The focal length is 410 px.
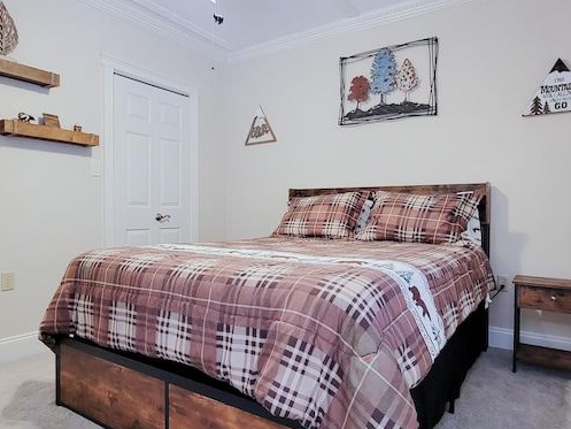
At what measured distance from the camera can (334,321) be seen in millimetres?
1102

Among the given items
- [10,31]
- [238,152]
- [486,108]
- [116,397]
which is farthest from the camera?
[238,152]

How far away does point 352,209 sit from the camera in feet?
9.83

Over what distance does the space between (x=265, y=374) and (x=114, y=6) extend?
9.98ft

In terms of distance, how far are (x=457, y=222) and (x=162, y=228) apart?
7.72ft

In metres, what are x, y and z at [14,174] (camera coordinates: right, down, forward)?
(-1.70, -0.25, 2.47)

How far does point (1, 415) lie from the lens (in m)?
1.75

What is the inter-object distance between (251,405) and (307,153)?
269cm

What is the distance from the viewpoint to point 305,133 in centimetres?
368

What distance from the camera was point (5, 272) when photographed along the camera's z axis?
8.02ft

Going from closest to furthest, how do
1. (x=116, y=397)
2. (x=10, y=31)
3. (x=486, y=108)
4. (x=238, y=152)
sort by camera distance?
(x=116, y=397) < (x=10, y=31) < (x=486, y=108) < (x=238, y=152)

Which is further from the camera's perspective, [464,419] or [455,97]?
[455,97]

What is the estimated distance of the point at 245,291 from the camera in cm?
128

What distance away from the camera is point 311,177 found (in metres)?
3.65

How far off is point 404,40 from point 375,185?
1.15 meters

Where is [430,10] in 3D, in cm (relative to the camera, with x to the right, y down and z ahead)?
(108, -153, 307)

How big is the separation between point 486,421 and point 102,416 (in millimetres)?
1625

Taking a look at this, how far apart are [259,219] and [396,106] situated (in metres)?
1.63

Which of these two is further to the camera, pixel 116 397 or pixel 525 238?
pixel 525 238

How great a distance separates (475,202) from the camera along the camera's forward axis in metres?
2.67

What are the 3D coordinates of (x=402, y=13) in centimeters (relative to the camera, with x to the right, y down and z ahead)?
(91, -156, 316)

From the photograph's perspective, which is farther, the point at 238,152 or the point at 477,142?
the point at 238,152

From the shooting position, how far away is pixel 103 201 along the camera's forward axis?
9.89 feet
